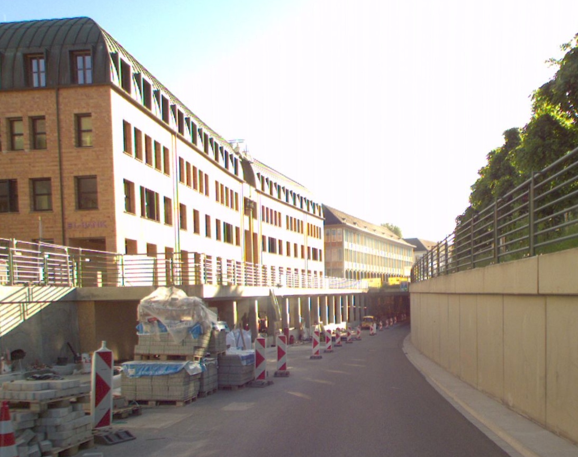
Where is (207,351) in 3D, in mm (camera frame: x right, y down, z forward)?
(-1732, 2667, 11080)

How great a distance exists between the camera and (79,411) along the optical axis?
6.51 metres

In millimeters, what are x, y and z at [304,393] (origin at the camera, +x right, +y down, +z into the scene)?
(346, 3535, 10721)

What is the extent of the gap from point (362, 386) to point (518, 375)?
5042 mm

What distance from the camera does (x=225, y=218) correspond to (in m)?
54.9

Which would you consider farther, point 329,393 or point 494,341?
point 329,393

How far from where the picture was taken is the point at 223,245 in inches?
2117

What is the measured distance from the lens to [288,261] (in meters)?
75.0

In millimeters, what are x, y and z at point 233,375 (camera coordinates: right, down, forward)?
(-1269, 3391, 11708)

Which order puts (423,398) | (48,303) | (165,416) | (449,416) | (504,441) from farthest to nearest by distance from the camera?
(48,303) > (423,398) > (165,416) > (449,416) > (504,441)

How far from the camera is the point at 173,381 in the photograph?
9486 mm

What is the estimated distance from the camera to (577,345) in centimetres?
528

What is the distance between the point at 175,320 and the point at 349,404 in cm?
382

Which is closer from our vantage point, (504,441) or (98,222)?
(504,441)

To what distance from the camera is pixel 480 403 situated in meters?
8.25

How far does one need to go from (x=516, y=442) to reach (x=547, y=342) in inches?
53.9

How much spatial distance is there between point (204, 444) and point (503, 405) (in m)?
4.90

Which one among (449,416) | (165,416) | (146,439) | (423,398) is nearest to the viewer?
(146,439)

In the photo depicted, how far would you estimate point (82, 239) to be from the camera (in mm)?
34592

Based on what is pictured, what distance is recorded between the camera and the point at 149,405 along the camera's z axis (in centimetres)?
948

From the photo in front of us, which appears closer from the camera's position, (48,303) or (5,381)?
(5,381)

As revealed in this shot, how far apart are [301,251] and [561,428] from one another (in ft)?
245

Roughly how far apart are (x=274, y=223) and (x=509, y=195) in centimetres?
6266
